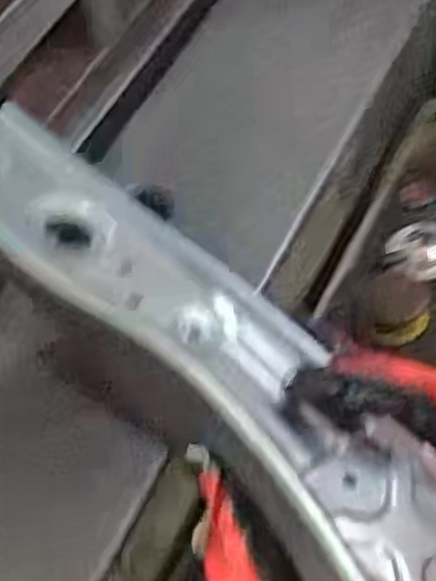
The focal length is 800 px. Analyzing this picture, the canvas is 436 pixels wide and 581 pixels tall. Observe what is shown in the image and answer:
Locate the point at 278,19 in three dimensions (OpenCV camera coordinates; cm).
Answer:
(6.7, -28.6, 90.1)

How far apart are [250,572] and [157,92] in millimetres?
532

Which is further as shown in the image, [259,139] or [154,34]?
[259,139]

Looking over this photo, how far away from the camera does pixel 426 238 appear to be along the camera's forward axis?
2.502 feet

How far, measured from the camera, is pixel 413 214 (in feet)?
2.612

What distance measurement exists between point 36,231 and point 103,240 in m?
0.032

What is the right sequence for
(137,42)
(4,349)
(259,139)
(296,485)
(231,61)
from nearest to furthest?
(296,485), (4,349), (137,42), (231,61), (259,139)

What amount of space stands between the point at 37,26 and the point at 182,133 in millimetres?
267

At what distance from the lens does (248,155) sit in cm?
98.5

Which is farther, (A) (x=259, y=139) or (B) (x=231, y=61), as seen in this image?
(A) (x=259, y=139)

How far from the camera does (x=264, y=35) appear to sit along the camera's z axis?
89.8 cm

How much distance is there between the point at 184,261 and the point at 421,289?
378mm

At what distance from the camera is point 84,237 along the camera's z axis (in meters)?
0.415

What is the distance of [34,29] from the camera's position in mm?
634

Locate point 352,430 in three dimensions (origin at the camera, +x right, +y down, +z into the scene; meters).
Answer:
(0.063, 0.066, 0.369)

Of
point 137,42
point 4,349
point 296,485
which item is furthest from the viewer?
point 137,42

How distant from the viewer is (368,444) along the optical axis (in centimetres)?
36.9

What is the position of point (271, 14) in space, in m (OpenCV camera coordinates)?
(0.058, -0.287, 0.888)

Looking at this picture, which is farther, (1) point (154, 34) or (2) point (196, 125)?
(2) point (196, 125)

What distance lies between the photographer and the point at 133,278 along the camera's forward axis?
0.401 metres

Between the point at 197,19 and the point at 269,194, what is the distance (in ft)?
0.947

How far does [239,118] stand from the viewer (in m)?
0.940

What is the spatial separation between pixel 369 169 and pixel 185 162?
20.3 centimetres
